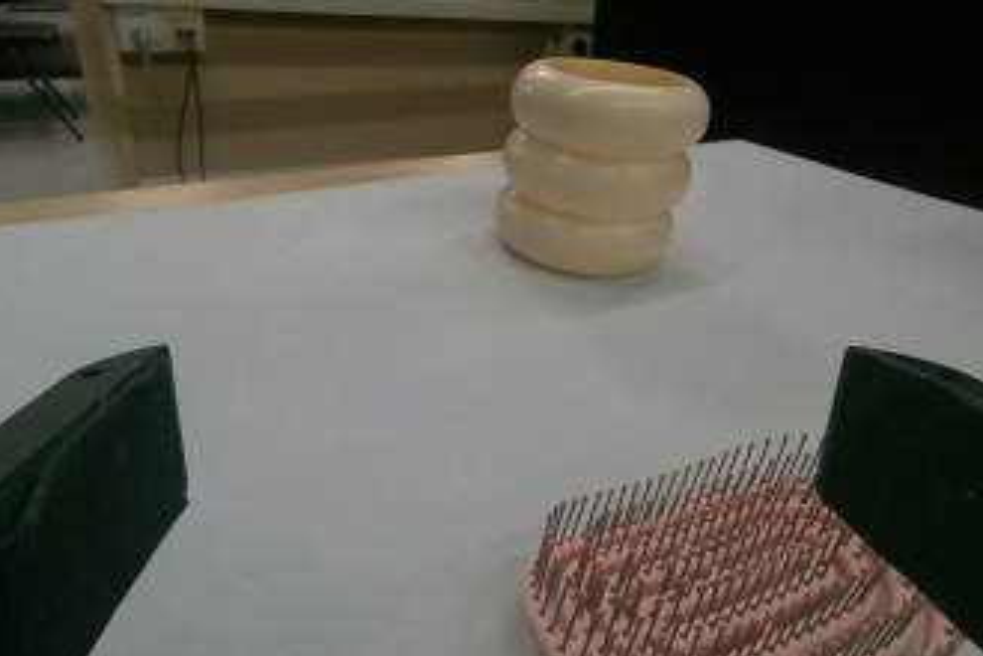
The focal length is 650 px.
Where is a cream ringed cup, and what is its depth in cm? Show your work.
Pixel: (600, 162)
Edge pixels: (505, 149), (686, 185)
Size in the image = √((686 - 505)² + (185 - 149)²) = 185 px
Actual size ≈ 9.8 cm
Distance from the camera = focal length · actual size / size in the image = 650 · 9.8 / 185 = 34.4 cm
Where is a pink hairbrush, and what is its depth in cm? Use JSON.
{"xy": [737, 594], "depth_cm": 16.7}
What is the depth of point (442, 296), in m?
0.333
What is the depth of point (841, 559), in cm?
17.7
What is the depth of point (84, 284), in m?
0.313
